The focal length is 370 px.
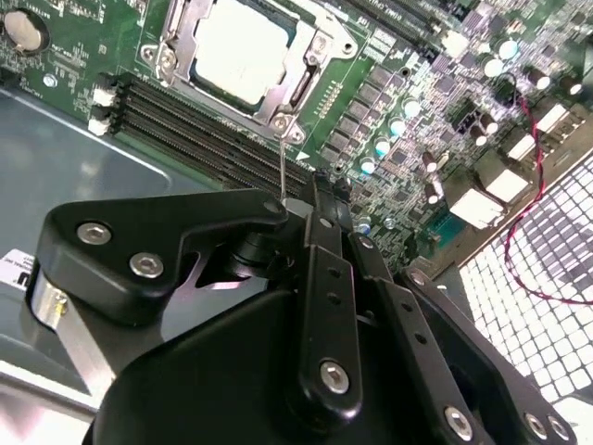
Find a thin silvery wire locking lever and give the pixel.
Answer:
(283, 158)

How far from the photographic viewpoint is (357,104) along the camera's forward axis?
0.641 ft

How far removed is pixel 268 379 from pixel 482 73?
187mm

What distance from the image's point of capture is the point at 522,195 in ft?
0.62

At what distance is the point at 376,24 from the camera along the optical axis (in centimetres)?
17.7

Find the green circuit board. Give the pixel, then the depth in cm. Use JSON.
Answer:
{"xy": [75, 45], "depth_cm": 20.7}

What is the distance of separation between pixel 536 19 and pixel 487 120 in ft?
0.16

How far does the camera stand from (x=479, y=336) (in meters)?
0.10

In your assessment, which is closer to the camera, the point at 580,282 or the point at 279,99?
the point at 580,282

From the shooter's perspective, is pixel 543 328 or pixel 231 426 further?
pixel 543 328

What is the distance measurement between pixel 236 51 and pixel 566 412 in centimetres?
20.5

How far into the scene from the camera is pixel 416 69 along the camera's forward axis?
0.19 m

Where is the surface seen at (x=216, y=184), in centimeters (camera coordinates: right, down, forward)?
(-5.2, -2.4, 24.5)

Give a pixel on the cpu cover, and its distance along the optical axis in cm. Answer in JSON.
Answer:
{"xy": [175, 42], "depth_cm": 19.3}

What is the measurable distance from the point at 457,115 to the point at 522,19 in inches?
1.97

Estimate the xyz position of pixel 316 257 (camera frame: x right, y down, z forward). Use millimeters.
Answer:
(5, 9, 94)

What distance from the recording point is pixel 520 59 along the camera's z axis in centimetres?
17.8

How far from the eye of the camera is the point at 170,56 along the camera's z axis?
19.6cm

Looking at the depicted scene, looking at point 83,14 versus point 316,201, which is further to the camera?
point 83,14

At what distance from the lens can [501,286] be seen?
0.18 m
